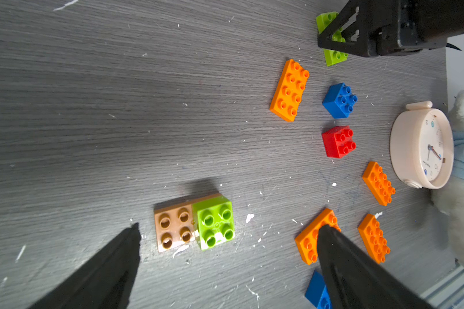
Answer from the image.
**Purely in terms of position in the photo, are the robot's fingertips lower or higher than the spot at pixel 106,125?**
lower

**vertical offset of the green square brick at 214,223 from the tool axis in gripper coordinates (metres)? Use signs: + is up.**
-0.051

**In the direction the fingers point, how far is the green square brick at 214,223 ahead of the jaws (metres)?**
0.050

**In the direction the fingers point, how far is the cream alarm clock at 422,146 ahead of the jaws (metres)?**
0.204

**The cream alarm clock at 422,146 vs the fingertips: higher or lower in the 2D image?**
higher

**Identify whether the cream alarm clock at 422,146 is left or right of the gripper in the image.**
right

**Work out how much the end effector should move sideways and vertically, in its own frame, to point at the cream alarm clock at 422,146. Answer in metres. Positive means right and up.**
(0.321, -0.074)

